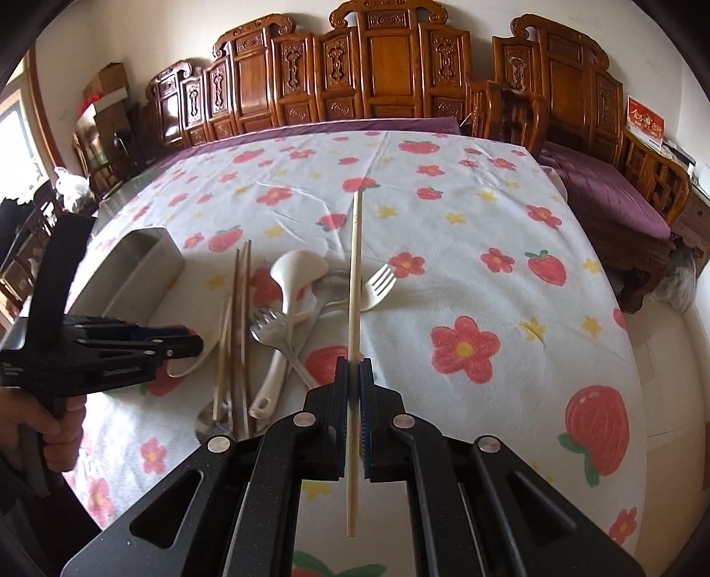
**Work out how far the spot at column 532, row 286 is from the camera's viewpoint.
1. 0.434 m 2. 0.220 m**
2

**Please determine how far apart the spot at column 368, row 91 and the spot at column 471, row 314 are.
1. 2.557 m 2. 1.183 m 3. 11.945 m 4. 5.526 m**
2

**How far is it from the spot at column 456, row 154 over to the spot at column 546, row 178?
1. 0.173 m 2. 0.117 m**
1

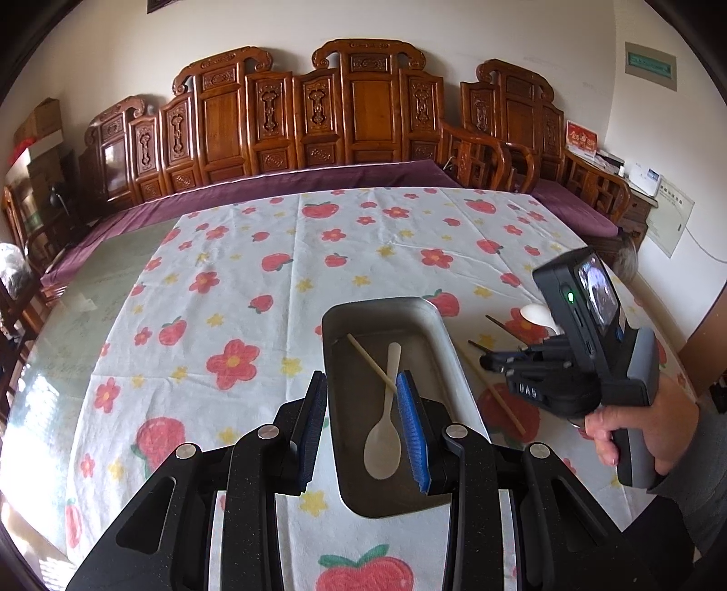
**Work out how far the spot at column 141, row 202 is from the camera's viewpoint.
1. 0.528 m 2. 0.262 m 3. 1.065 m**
3

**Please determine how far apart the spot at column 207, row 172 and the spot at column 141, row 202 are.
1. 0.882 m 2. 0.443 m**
2

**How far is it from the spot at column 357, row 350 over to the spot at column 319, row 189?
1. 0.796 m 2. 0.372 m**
1

